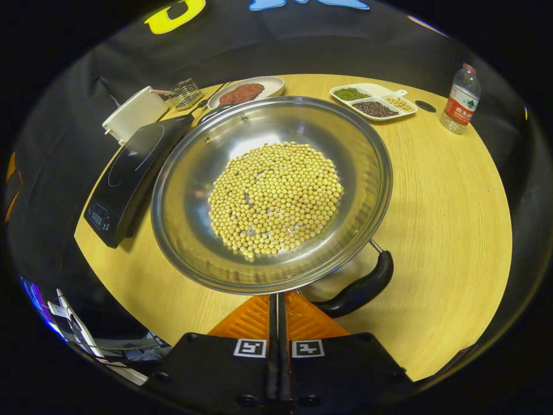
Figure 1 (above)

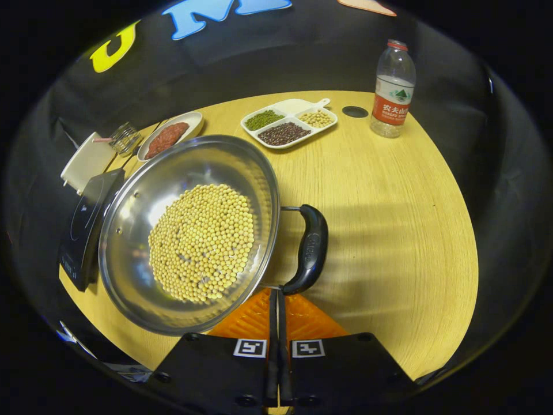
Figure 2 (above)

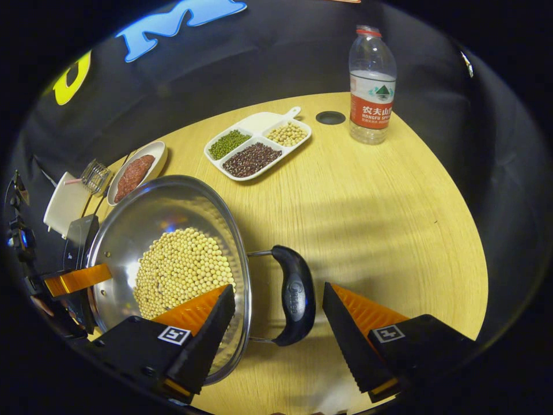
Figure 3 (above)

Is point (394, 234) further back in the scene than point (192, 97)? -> no
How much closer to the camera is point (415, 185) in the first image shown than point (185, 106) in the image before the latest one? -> 11.6 inches
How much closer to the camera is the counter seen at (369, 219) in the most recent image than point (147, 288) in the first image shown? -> 1.6 inches
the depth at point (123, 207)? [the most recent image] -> about 7.9 inches
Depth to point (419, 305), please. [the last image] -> about 4.3 inches
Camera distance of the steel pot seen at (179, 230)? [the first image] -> about 6.8 inches
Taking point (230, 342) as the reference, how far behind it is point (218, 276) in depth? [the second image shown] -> about 4.9 inches
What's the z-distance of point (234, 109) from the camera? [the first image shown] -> about 8.1 inches
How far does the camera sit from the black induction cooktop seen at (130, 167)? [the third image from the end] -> about 11.6 inches
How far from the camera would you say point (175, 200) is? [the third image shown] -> about 8.2 inches
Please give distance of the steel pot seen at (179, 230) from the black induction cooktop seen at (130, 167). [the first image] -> about 10.8 inches
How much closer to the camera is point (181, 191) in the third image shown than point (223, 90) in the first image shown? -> 8.4 inches
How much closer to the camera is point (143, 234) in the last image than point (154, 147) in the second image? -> 5.7 inches
